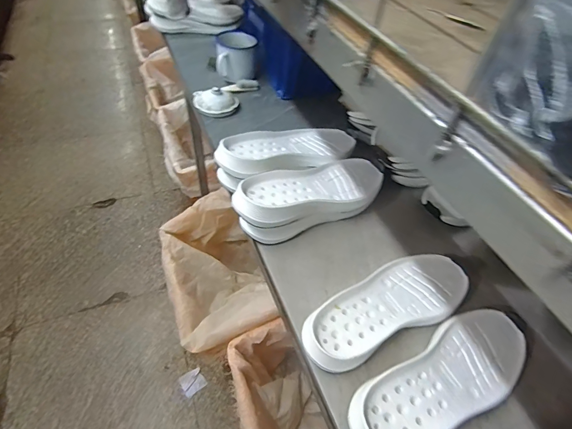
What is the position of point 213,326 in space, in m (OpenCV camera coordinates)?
(-0.200, 0.309, 0.917)

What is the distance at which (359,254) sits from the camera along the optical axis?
22.61 inches

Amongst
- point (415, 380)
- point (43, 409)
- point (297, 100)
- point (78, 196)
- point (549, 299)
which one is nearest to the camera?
point (549, 299)

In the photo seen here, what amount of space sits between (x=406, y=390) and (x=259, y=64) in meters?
0.85

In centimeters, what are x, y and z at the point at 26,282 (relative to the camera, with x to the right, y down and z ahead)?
(-117.2, 30.8, 151.1)

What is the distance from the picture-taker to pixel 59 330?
4.582 ft

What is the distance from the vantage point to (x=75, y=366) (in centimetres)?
130.8

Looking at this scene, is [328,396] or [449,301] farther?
[449,301]

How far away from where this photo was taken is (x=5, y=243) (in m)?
1.65

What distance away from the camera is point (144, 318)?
1.46 meters

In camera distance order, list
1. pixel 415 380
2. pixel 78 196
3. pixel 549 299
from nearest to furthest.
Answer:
pixel 549 299
pixel 415 380
pixel 78 196

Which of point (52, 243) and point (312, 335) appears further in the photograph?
point (52, 243)

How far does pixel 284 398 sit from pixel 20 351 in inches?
44.77

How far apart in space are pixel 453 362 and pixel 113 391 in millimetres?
1271

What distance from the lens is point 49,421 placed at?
118.8cm

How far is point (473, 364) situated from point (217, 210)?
88.9 cm

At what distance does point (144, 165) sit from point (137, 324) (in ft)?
3.29

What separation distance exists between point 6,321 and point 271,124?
57.00 inches

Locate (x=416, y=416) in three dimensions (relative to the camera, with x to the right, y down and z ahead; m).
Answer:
(0.154, 0.239, 0.392)

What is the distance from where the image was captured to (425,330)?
0.48m

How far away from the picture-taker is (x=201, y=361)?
1330mm

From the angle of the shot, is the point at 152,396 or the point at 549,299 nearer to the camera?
the point at 549,299

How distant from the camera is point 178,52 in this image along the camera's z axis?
1007mm
